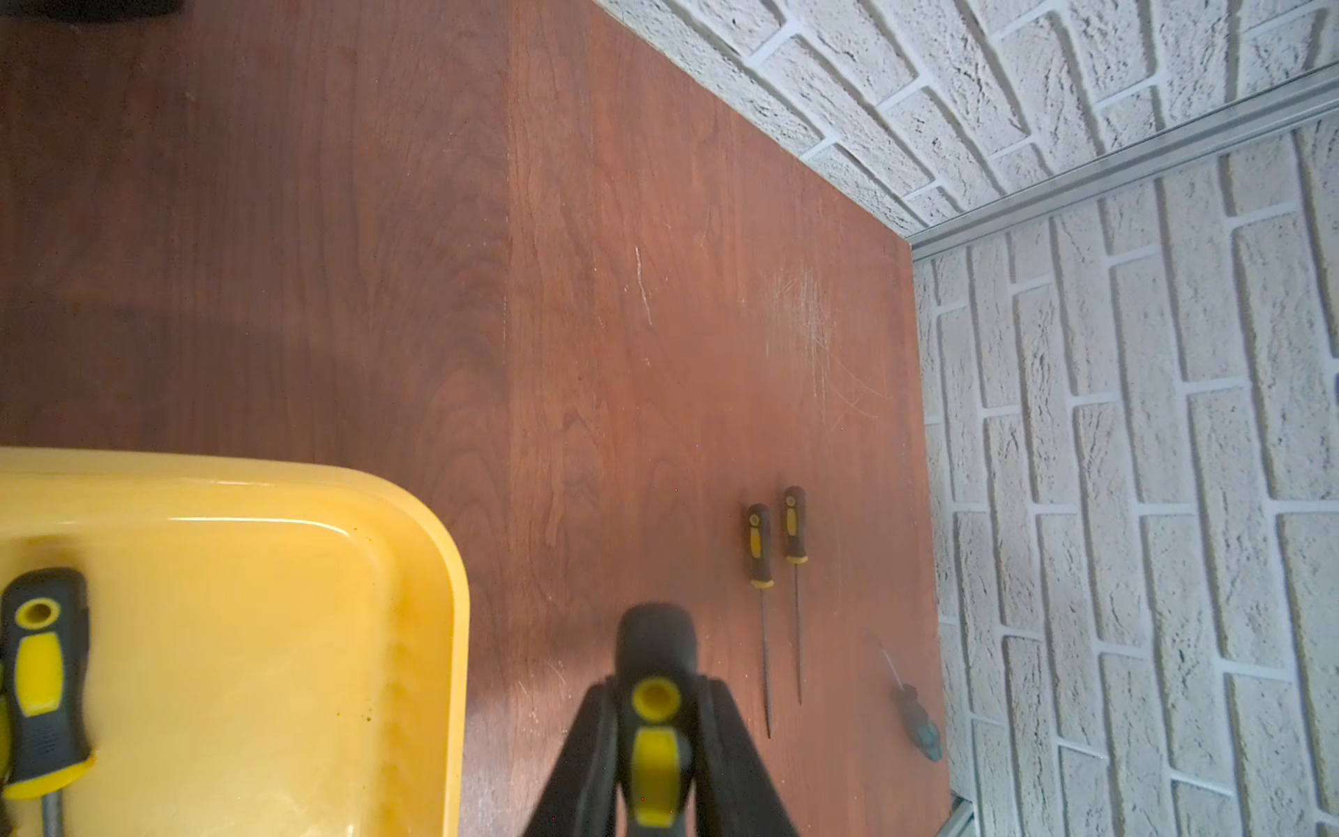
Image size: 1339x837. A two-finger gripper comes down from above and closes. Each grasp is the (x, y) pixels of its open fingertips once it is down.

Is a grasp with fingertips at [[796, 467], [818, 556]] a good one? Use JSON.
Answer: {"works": false, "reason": "misses"}

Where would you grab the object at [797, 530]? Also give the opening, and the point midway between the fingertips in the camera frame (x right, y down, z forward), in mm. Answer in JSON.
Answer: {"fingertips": [[778, 477], [798, 573]], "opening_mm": 81, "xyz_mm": [112, 80, 409]}

